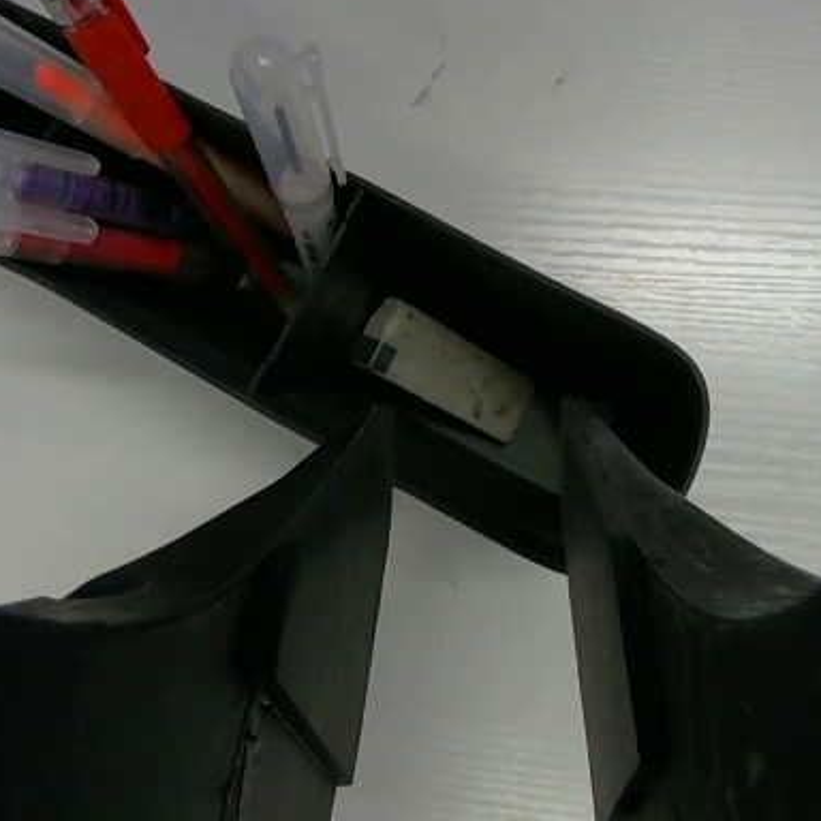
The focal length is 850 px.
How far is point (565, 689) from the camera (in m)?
0.256
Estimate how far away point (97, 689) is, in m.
0.049
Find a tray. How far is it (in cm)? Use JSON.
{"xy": [655, 377], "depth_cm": 18.0}
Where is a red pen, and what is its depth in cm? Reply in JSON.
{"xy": [95, 9], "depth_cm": 15.8}
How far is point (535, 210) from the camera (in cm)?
27.2
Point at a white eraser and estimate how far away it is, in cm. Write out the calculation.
Pixel: (447, 368)
Endpoints: (426, 403), (463, 338)
Size in the image = sqrt((463 - 426)**2 + (403 - 338)**2) = 75 px
True size ~ 2.1 cm
Depth = focal length * true size / size in the image = 850 * 2.1 / 75 = 23.8 cm
